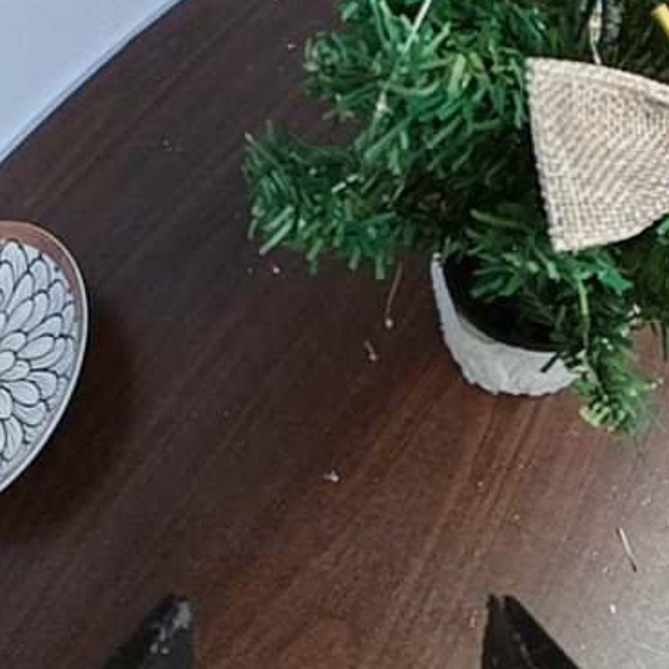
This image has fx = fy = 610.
Q1. If someone wants the gripper to back off from the burlap bow, which way, left or right, should they move it in the camera's view? Format: JSON
A1. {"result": "left"}

Q2. From the camera's own point of view, is the burlap bow toward its left or right? Format: JSON
A2. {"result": "right"}

